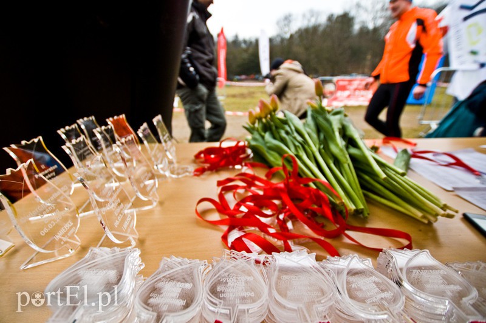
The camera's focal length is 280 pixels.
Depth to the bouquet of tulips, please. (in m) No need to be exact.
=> 0.50m
